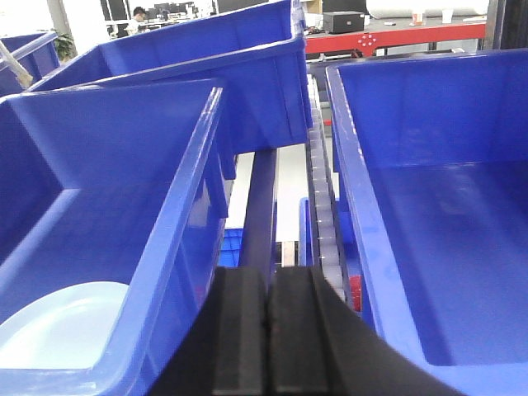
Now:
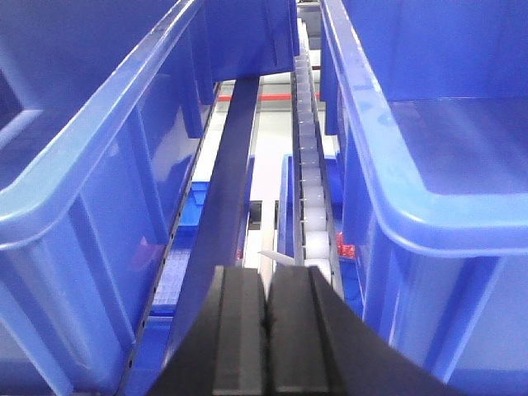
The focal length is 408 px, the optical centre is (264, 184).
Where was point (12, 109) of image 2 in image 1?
[54, 189]
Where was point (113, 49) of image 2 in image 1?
[144, 136]
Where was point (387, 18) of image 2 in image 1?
[391, 99]
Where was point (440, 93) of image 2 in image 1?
[447, 160]
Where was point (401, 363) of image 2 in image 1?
on the gripper
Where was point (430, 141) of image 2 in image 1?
[438, 213]
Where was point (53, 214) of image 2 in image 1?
[130, 380]
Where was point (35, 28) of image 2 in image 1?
[73, 121]
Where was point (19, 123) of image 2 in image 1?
[60, 203]
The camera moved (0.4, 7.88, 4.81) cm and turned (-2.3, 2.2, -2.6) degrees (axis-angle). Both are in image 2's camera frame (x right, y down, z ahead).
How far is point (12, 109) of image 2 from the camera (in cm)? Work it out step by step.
Same point in image 1: (54, 189)
Lens distortion: small
Corrected for the turn = (54, 189) rotated by (2.3, -2.2, 2.6) degrees = (34, 162)
Shift in y = 162 - 109 = 53 px
Pixels from centre = 162 - 184 = -22 px
Depth = (focal length * move down - pixels from centre * move ahead) / shift = (408 * 7.88 - (-22) * 4.81) / 53 = (3215.04 - (-105.82)) / 53 = 3320.86 / 53 = 62.7 cm
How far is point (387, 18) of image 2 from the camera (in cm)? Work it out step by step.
Same point in image 1: (391, 99)
Lens distortion: small
Corrected for the turn = (391, 99) rotated by (2.3, -2.2, 2.6) degrees = (379, 88)
Shift in y = 88 - 18 = 70 px
Pixels from centre = 88 - 184 = -96 px
Depth = (focal length * move down - pixels from centre * move ahead) / shift = (408 * 7.88 - (-96) * 4.81) / 70 = (3215.04 - (-461.76)) / 70 = 3676.8 / 70 = 52.5 cm
